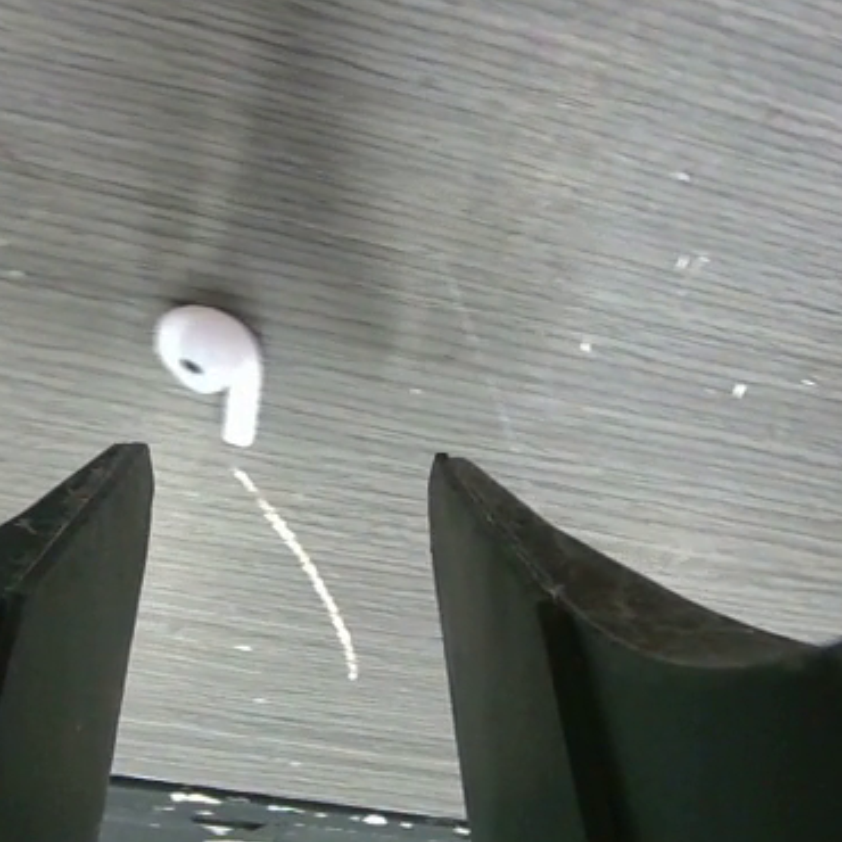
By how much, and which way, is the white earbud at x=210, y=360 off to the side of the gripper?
Left by 14 millimetres
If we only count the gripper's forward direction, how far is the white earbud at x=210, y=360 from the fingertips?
20 millimetres
